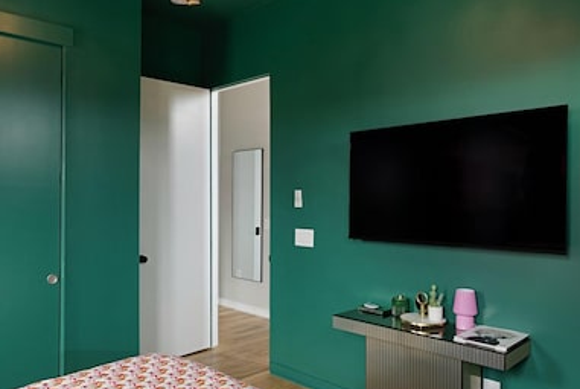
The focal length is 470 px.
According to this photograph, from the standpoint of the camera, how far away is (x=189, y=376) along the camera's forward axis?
6.50 ft

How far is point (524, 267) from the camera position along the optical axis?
248 centimetres

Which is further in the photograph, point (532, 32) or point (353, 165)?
point (353, 165)

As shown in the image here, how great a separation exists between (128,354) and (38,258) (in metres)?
0.94

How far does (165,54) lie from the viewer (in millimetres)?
4005

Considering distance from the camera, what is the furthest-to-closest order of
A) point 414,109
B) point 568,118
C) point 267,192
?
point 267,192
point 414,109
point 568,118

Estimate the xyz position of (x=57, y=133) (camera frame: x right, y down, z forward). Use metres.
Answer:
(-1.43, -0.37, 2.72)

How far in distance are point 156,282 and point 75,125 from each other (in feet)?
5.00

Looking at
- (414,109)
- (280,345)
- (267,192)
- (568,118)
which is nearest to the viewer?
(568,118)

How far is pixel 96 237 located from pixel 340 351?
1.83 m

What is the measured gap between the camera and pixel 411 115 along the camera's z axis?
292 centimetres

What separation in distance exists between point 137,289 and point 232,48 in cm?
220

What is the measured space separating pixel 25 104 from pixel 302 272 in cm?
218

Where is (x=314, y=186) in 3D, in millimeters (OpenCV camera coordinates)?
(163, -54, 3423)

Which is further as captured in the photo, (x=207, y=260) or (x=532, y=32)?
(x=207, y=260)

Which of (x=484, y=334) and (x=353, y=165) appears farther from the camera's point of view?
(x=353, y=165)

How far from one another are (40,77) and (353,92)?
1987mm

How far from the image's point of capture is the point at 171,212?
3.90 meters

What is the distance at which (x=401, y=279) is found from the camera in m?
2.93

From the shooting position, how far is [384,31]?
9.99 feet

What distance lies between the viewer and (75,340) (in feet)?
9.21

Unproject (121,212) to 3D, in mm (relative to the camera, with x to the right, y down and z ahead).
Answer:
(-1156, 125, 3062)

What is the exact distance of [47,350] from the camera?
8.79ft
